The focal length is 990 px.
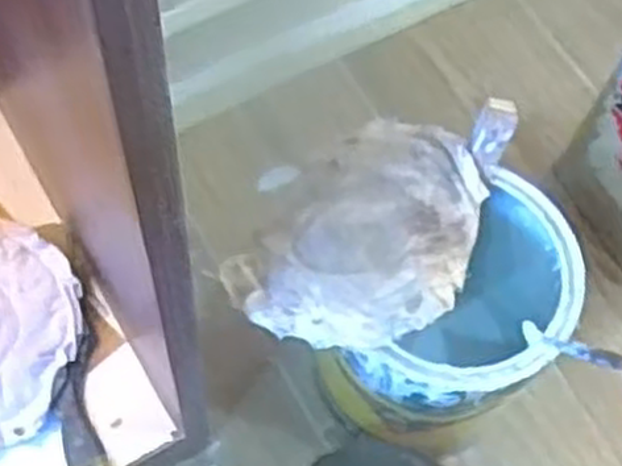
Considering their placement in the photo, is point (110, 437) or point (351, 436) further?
point (351, 436)

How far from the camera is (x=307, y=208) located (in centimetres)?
66.5

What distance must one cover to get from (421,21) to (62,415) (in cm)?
53.0

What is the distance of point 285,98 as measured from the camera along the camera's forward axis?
93.1 centimetres

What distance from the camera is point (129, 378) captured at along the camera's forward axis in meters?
0.740

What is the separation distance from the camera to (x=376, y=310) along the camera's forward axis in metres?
0.617

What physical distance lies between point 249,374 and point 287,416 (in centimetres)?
4.6

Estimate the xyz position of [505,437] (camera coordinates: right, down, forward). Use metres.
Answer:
(0.158, 0.166, 0.794)

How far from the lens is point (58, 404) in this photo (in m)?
0.705

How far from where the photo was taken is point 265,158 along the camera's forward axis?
0.913 m

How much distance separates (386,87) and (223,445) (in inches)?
14.93

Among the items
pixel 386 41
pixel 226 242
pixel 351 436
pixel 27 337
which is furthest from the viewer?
pixel 386 41

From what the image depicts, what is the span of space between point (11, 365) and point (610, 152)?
50.5 centimetres

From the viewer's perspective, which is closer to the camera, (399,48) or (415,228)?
(415,228)

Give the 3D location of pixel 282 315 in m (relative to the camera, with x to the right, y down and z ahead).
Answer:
(-0.018, 0.053, 0.631)

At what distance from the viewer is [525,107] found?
3.115ft

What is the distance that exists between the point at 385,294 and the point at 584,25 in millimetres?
491

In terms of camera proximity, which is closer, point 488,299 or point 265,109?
point 488,299

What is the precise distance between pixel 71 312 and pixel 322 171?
21.1 cm

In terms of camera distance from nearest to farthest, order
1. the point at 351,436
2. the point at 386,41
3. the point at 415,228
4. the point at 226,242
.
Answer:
the point at 415,228, the point at 351,436, the point at 226,242, the point at 386,41

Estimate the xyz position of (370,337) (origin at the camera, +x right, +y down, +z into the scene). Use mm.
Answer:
(38, 66, 615)

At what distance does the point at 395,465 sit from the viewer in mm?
622

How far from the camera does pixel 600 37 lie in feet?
3.190
